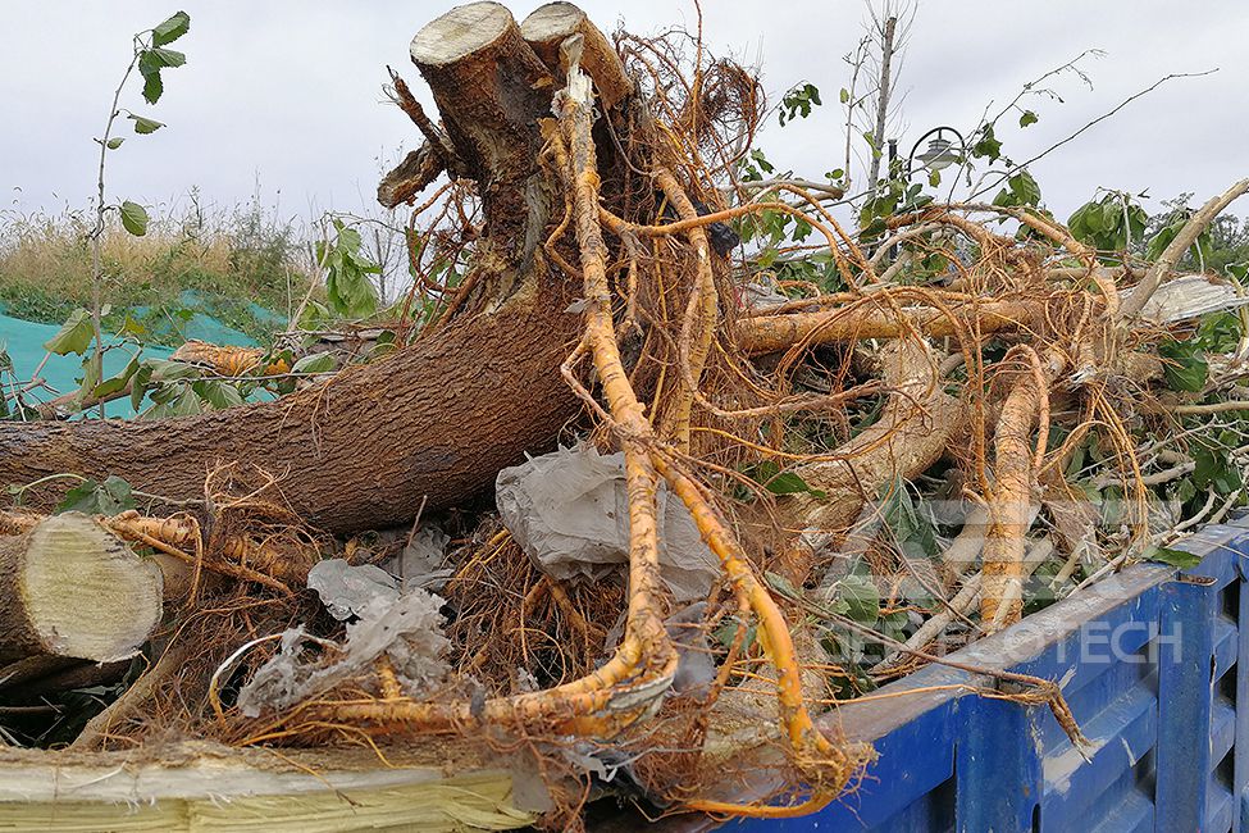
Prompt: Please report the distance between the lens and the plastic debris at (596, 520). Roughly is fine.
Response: Roughly 1.6 metres.

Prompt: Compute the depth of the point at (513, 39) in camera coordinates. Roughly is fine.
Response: Roughly 1.8 metres.

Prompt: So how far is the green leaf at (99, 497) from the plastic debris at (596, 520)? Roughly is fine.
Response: Roughly 0.8 metres.

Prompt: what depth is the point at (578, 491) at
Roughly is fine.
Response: Roughly 1.6 metres.

